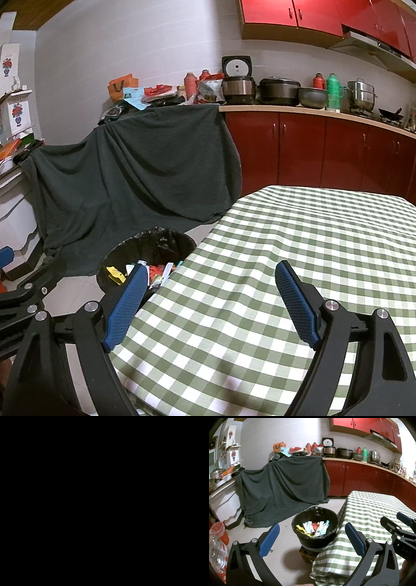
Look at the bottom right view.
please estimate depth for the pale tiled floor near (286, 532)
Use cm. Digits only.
92.3

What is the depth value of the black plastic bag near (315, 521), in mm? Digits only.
468

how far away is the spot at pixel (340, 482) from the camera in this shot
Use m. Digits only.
1.320

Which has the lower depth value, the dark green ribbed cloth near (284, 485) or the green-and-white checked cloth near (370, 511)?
green-and-white checked cloth

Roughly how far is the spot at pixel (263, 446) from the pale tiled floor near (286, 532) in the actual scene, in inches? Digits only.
83.1

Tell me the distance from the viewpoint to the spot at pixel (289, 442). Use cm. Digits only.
140.0

